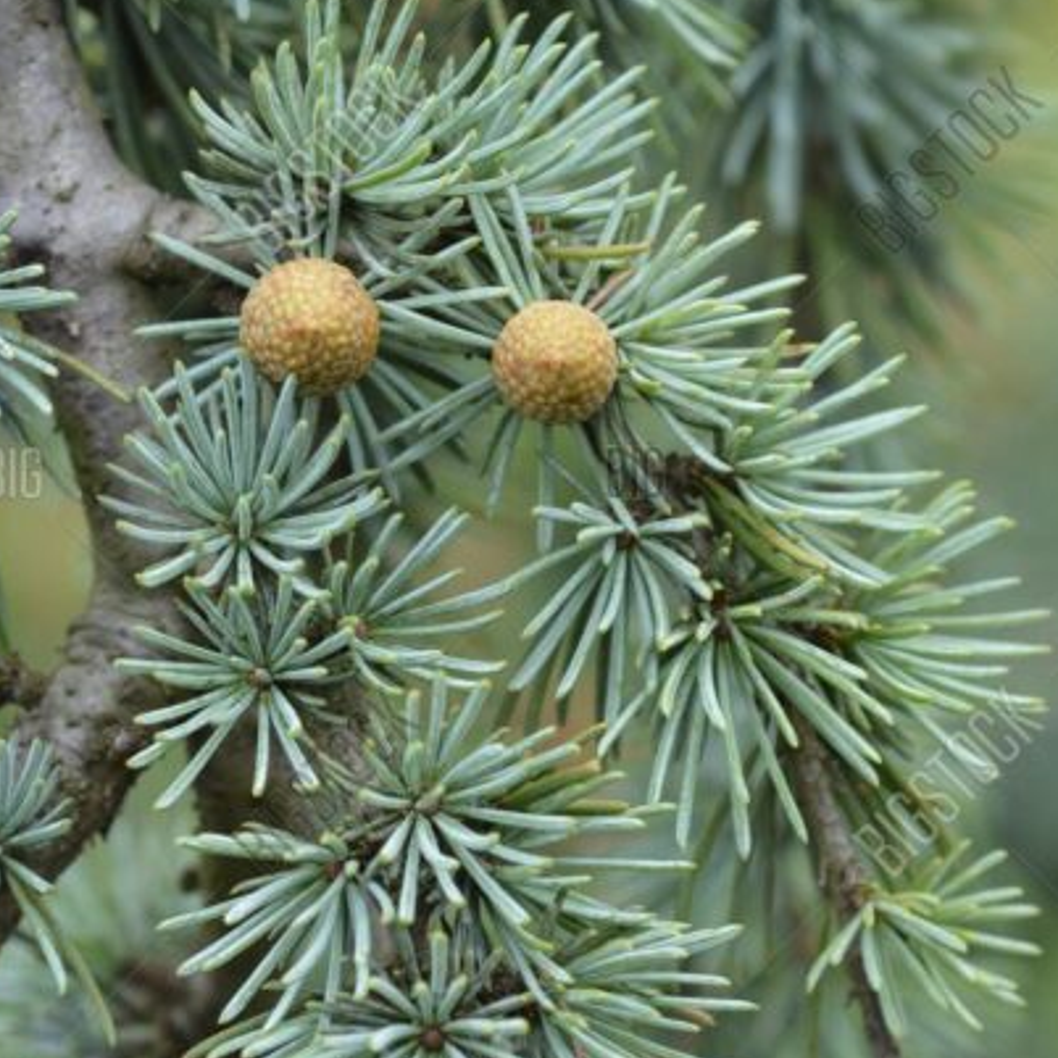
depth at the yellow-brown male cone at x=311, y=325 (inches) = 12.7
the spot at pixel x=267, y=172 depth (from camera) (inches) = 13.3
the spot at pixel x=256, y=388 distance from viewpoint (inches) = 13.0
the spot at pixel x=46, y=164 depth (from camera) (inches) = 13.8
